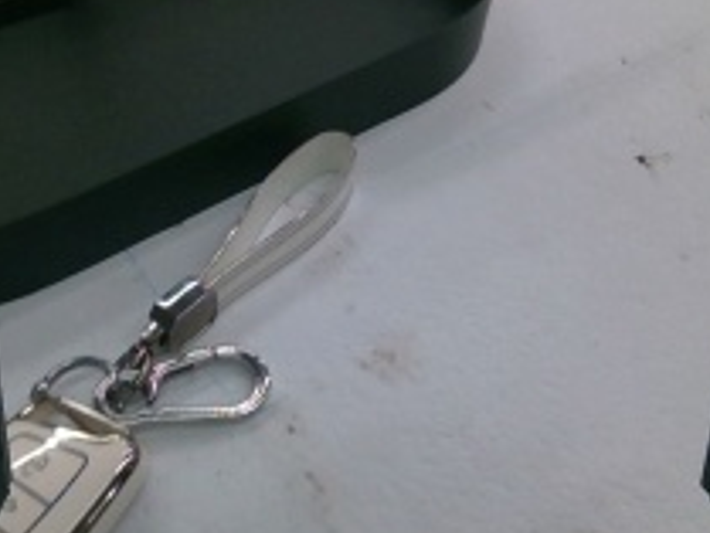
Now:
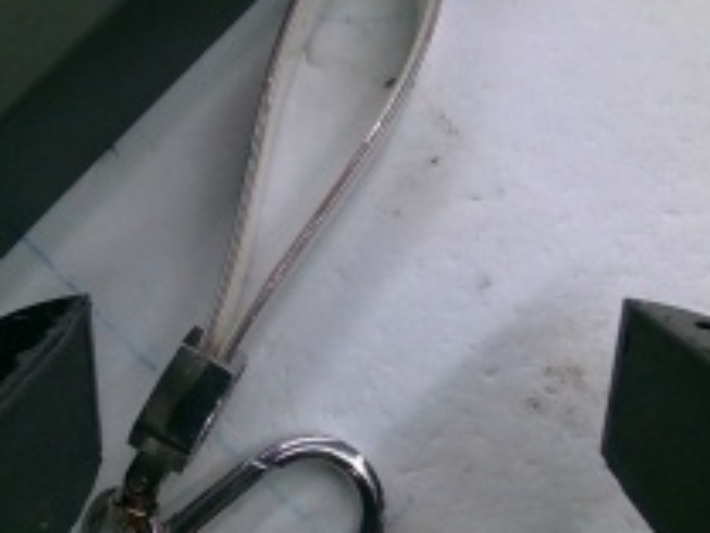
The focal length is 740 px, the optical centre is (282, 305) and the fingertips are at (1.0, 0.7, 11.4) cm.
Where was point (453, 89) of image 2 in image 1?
[355, 227]
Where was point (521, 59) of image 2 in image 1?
[395, 220]
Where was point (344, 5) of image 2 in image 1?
[308, 186]
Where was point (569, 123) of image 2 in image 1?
[412, 250]
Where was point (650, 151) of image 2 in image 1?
[453, 268]
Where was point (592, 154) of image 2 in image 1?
[422, 264]
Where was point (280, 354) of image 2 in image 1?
[237, 320]
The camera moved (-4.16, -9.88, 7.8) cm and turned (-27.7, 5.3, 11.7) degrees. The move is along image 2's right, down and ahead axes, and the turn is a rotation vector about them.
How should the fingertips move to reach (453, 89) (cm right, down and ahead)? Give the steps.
In image 1: (355, 227)
Lens distortion: small
With the camera's turn undone = (355, 227) rotated by (27.7, -5.3, -11.7) degrees = (230, -194)
Disparity in y = -194 - 89 = -283 px
Pixels from centre = -194 - 305 = -499 px
Depth = (focal length * move down - pixels from centre * move ahead) / disparity = (740 * (-9.88) - (-499) * 7.8) / (-283) = (-7311.2 - (-3892.2)) / (-283) = -3419 / (-283) = 12.1 cm
Right of the camera = (x - centre x) * depth / focal length = (453 - 282) * 12.1 / 740 = 2.8 cm
Down from the camera = (y - centre y) * depth / focal length = (89 - 305) * 12.1 / 740 = -3.5 cm
Offset = (right, down, depth) - fingertips = (2.8, -3.5, 12.1) - (1.0, 0.7, 11.4) = (1.8, -4.2, 0.7) cm
If I closed now, would that point be between the fingertips? no
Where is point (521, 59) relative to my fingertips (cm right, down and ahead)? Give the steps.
In image 1: (395, 220)
Lens distortion: small
With the camera's turn undone = (395, 220) rotated by (27.7, -5.3, -11.7) degrees = (276, -213)
Disparity in y = -213 - 59 = -272 px
Pixels from centre = -213 - 305 = -518 px
Depth = (focal length * move down - pixels from centre * move ahead) / disparity = (740 * (-9.88) - (-518) * 7.8) / (-272) = (-7311.2 - (-4040.4)) / (-272) = -3270.8 / (-272) = 12.0 cm
Right of the camera = (x - centre x) * depth / focal length = (521 - 282) * 12.0 / 740 = 3.9 cm
Down from the camera = (y - centre y) * depth / focal length = (59 - 305) * 12.0 / 740 = -4.0 cm
Offset = (right, down, depth) - fingertips = (3.9, -4.0, 12.0) - (1.0, 0.7, 11.4) = (2.9, -4.7, 0.6) cm
If I closed now, would that point be between the fingertips? no
